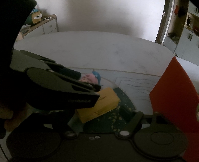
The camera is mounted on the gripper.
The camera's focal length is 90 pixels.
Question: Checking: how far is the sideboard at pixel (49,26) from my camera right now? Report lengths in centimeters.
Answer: 74.0 cm.

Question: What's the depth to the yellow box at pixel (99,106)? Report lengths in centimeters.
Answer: 12.8 cm.

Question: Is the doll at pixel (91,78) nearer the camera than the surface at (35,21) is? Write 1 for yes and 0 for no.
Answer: 1

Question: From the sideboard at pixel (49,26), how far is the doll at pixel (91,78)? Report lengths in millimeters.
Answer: 967 mm.

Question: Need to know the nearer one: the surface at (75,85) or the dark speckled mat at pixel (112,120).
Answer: The surface at (75,85).

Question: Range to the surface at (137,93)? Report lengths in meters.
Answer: 0.192 m.

